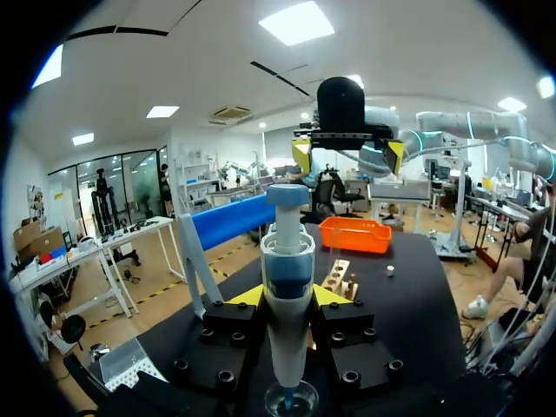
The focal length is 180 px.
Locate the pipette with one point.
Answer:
(287,261)

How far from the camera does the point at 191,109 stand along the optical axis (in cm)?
305.1

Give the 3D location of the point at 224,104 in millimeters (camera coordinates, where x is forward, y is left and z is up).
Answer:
(3262, 1331, 2414)

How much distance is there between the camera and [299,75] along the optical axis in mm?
2308

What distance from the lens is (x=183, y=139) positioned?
4135mm

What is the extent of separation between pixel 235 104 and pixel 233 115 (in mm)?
576

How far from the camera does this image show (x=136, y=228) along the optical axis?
51.81 inches

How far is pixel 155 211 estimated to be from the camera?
4.868 meters

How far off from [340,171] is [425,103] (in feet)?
10.430

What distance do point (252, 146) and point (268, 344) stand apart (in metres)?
6.614

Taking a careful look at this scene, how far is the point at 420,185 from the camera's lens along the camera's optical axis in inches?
159.31

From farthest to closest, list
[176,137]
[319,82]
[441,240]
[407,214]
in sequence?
[176,137], [407,214], [319,82], [441,240]

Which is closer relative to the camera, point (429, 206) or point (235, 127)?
point (429, 206)

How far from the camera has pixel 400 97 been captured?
2612mm

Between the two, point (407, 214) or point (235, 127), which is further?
point (235, 127)

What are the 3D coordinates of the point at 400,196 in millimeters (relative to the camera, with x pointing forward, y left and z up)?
(1727, -1230, 222)

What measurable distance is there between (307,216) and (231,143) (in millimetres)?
4707

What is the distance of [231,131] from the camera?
5.344 metres
